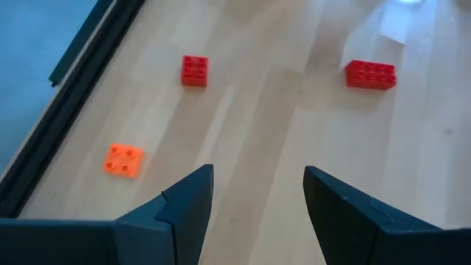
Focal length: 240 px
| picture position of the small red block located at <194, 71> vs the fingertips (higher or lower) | higher |
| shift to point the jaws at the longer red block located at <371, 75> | 176 mm to the right, 20 mm up |
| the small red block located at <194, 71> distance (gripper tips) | 219 mm |
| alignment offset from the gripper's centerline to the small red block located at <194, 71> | 64 mm to the left, 28 mm up |
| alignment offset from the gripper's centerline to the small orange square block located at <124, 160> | 134 mm to the left, 58 mm down |
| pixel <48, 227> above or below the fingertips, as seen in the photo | below |
